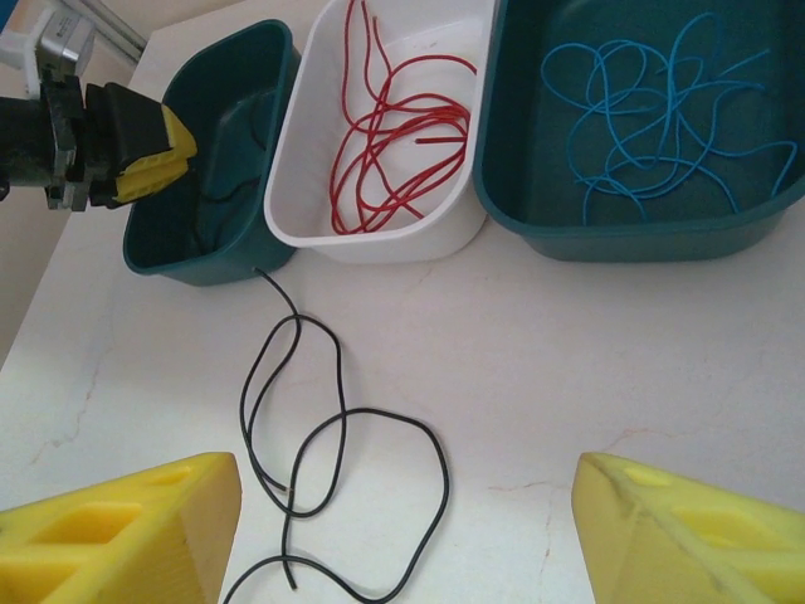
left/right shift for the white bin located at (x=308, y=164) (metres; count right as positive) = -0.078
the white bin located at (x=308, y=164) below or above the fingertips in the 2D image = above
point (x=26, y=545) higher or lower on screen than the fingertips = lower
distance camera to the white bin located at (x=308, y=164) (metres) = 0.396
